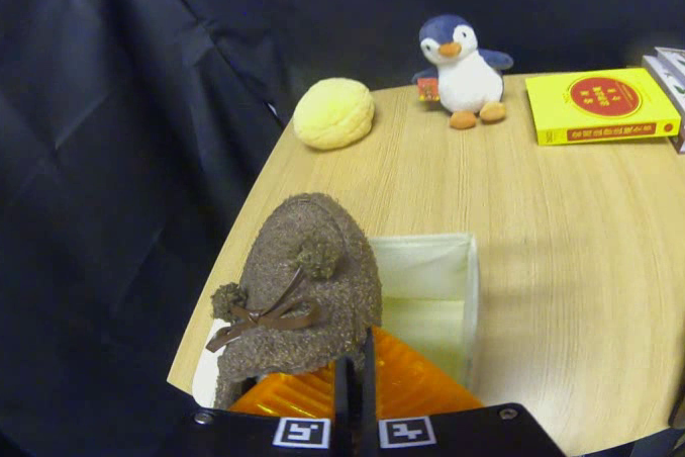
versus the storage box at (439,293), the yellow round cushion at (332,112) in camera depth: farther
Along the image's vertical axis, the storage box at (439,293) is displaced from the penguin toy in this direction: down.
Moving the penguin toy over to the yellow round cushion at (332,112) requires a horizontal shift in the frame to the left.
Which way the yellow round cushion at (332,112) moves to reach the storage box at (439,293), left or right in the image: right.
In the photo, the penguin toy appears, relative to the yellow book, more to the left.
